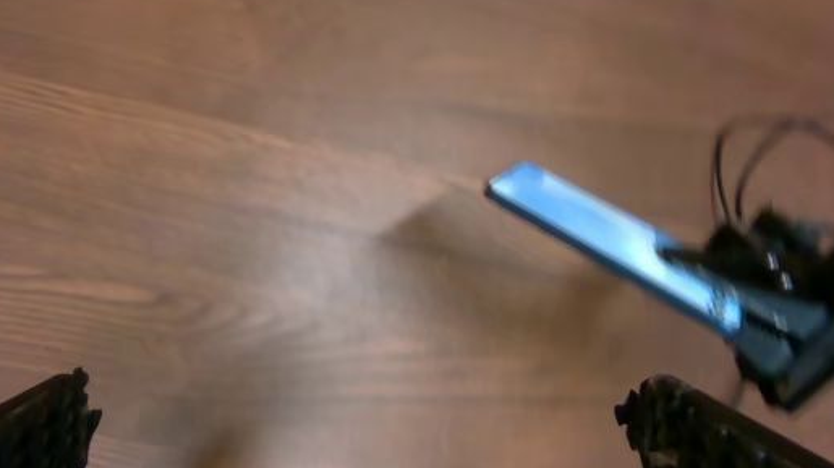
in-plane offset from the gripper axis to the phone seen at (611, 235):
0.164 metres to the right, 0.080 metres down
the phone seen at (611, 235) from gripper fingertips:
0.284 metres
